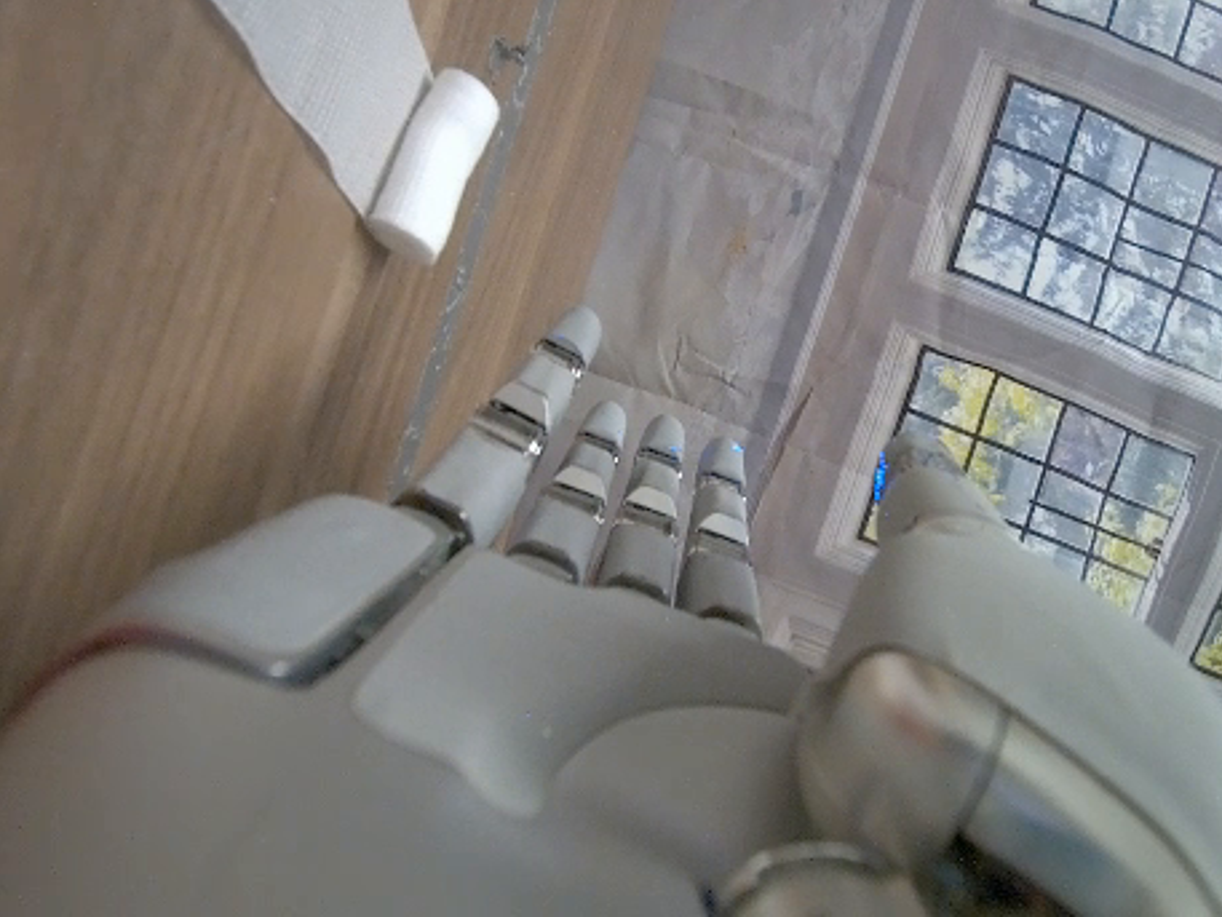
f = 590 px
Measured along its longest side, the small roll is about 56 millimetres.
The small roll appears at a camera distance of 185 millimetres.
